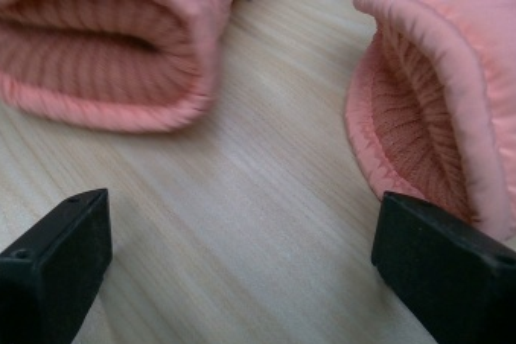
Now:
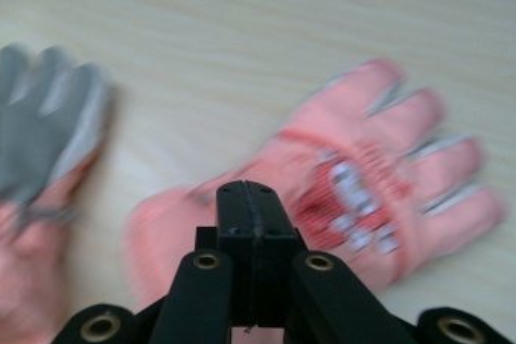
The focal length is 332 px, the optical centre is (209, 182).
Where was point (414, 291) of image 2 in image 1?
out of view
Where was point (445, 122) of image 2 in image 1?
out of view
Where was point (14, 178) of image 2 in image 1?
out of view
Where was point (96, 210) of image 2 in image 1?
[259, 21]
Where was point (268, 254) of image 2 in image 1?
moved
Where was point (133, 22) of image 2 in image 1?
out of view
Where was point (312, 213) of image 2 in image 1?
out of view
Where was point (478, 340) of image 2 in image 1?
on the gripper
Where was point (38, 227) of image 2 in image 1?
out of view
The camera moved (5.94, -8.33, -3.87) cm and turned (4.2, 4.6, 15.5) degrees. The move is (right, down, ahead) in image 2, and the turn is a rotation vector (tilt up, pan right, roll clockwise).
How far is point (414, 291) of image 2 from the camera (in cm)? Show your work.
Match in image 1: out of view, so can't triangulate
Depth ~ 16.2 cm
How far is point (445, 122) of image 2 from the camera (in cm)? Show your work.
Match in image 1: out of view, so can't triangulate
Depth ~ 21.6 cm
